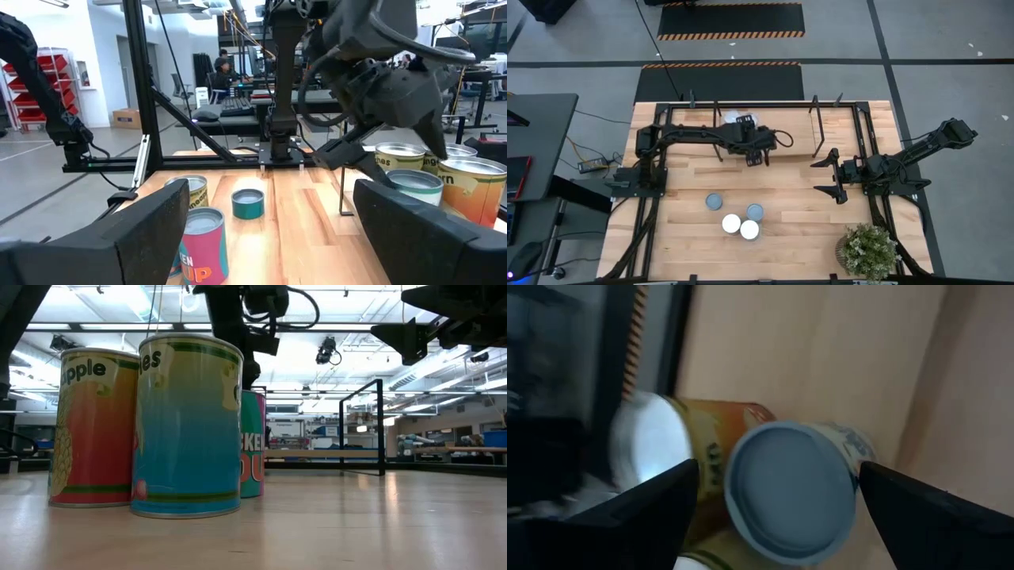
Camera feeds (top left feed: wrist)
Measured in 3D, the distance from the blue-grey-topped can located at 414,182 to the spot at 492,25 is 5487 millimeters.
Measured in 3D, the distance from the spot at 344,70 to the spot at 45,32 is 6001 millimeters.
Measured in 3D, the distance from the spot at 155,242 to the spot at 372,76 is 276 millimeters.
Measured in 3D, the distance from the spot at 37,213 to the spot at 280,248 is 2571 millimeters.
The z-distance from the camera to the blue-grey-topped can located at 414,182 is 317 millimeters.
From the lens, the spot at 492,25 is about 3990 millimeters away.
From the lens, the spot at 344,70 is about 283 millimeters away.
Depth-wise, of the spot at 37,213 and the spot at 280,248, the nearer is the spot at 280,248.
